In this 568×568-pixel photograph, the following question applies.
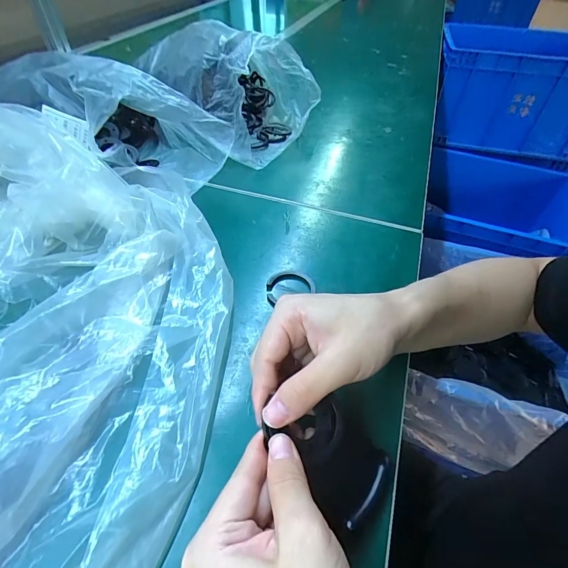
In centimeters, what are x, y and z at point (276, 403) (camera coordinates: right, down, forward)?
(-0.5, 7.2, 20.6)

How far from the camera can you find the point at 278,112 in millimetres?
612

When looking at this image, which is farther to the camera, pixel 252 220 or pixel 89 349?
pixel 252 220

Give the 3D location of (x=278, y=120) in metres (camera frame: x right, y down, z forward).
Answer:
(-0.010, -0.290, 0.605)

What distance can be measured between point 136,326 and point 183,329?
41 millimetres

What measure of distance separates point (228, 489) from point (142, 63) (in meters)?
0.654

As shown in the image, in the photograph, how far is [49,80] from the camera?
393mm

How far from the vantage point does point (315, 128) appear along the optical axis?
0.604 meters

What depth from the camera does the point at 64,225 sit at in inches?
13.20

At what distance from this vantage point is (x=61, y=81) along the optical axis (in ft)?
1.279

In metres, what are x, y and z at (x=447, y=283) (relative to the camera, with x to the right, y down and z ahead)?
(0.133, -0.001, 0.277)

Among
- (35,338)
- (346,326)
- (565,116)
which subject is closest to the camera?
(346,326)

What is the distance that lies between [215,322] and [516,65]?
3.990ft

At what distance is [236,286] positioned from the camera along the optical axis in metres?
0.344

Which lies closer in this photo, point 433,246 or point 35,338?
point 35,338

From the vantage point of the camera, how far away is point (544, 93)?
3.385ft

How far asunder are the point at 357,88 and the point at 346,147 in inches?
10.95

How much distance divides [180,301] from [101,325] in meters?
0.066

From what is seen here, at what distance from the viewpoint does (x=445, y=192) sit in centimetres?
124.1

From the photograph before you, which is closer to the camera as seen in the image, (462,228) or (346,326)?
(346,326)

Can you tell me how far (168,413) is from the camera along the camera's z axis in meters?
0.250

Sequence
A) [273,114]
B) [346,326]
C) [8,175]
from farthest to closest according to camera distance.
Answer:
[273,114] → [8,175] → [346,326]

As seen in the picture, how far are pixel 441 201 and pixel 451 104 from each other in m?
0.315
